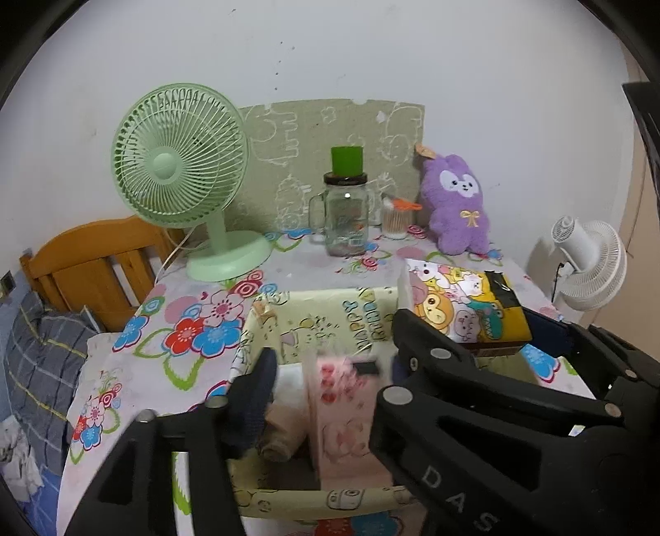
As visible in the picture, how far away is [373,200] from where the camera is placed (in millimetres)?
521

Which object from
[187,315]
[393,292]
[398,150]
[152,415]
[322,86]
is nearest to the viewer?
[152,415]

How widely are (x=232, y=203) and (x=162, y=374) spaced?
0.388 metres

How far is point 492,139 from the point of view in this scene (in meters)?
0.434

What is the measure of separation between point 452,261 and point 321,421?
379mm

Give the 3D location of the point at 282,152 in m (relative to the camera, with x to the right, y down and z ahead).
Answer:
(-0.100, -0.271, 0.448)

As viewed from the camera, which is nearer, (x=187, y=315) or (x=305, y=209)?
(x=187, y=315)

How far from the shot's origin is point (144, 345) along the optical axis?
0.273 metres

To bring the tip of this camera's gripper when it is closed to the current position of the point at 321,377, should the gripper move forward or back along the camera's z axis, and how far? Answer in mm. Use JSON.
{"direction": "forward", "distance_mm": 27}

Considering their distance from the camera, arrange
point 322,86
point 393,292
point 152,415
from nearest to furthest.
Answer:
1. point 152,415
2. point 393,292
3. point 322,86

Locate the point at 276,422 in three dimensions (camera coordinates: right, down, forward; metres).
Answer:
(-0.033, 0.078, 0.131)

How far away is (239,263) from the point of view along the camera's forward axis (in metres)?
0.410

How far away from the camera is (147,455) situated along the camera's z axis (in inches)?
1.76

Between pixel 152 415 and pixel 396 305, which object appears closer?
pixel 152 415

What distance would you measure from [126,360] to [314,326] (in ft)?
0.902

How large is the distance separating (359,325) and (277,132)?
0.420m

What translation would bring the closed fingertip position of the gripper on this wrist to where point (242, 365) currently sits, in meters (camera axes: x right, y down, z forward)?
(-0.055, 0.012, 0.013)

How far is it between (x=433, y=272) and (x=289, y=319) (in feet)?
0.395

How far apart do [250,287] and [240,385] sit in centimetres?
31.0

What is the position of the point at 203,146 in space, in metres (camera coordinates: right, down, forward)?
(-0.157, -0.173, 0.245)

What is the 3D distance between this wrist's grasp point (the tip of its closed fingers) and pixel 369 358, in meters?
0.048

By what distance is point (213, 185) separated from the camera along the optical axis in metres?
0.283

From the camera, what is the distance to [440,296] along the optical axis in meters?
0.121

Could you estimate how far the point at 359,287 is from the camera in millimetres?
367

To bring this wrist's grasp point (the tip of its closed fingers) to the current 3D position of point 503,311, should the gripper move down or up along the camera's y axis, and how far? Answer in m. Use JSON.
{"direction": "up", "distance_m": 0.023}

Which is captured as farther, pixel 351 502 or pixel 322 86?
pixel 322 86

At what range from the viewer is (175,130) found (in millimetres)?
219
